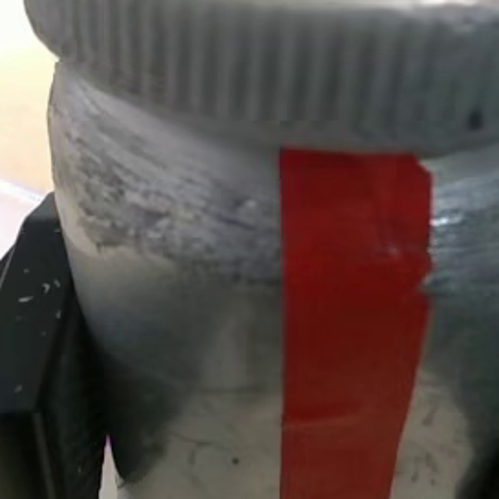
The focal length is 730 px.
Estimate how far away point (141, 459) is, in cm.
7.0
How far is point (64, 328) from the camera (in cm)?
6.4
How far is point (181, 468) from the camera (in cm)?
6.6
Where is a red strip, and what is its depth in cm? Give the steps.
Position in the image: (357, 212)
Edge pixels: (285, 369), (416, 370)
Apparent size = sqrt((416 - 285)^2 + (370 - 369)^2) = 131 px
Actual size ≈ 1.0 cm
Depth = focal length * actual size / apparent size = 730 * 1.0 / 131 = 5.6 cm
